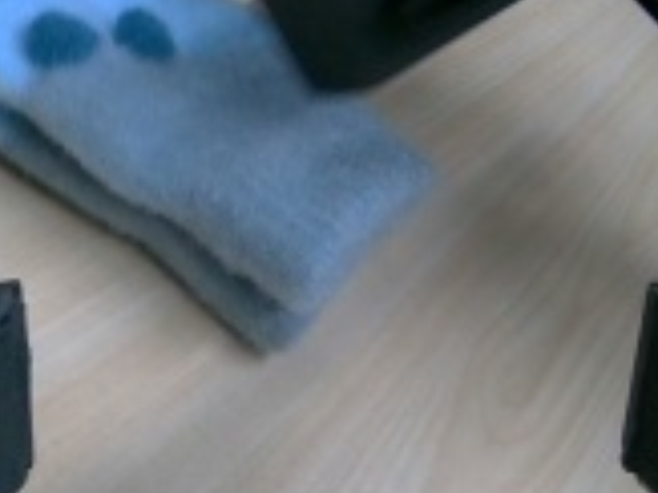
Does the spot at pixel 203,220 fall at a range of less than 40 centimeters from the camera?
Yep.

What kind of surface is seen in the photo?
It is a light surface with a wood-grain pattern.

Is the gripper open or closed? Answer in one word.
Open

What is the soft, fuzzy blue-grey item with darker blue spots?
A folded piece of fabric

how far away is the spot at 90,82 from the camera in this shot
Use centimeters.
15.7

Find the distance between the spot at pixel 312,418 and the camera. Use centimeters.
17.1

